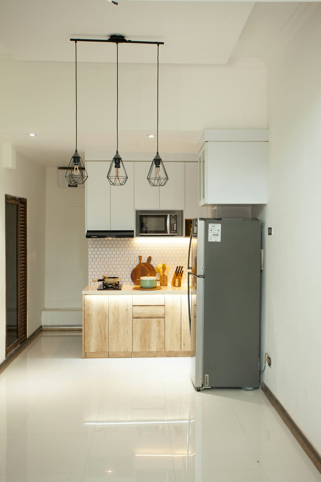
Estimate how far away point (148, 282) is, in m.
5.203
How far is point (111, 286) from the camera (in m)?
5.219
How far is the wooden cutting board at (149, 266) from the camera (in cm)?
563.3
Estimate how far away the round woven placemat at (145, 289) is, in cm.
520.7
